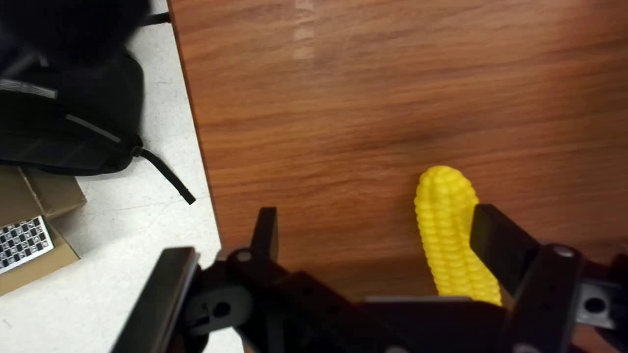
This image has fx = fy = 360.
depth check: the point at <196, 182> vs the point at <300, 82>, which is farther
the point at <196, 182>
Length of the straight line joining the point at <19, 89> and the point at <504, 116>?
about 34.3 inches
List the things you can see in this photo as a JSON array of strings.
["wooden tabletop", "yellow toy corn cob", "black gripper", "black bag", "cardboard box", "black and white patterned board", "pale floor"]
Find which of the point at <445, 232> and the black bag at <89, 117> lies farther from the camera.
the black bag at <89, 117>
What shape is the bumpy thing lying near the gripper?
It is long and narrow with a rounded end.
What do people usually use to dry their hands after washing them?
A towel
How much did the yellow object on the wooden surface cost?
Can't tell from the photo
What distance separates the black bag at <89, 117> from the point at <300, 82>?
about 33.2 inches
